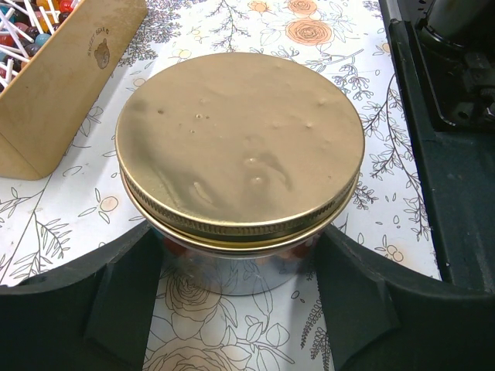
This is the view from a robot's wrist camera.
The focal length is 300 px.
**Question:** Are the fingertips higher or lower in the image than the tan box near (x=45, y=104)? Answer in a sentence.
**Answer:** The fingertips are lower in the image.

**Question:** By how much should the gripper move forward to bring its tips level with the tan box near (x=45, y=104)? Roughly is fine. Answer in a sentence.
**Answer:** In the pointing direction, the distance still to close between the jaws and the tan box near (x=45, y=104) is 0.05 metres.

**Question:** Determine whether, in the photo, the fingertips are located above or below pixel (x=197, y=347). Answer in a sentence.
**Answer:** The fingertips appear above pixel (x=197, y=347) in the photo.

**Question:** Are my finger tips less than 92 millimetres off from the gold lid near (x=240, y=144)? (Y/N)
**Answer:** Y

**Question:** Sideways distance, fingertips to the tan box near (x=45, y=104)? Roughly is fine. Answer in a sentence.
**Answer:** To be in line with the tan box near (x=45, y=104), the fingertips should slide 0.10 metres left.

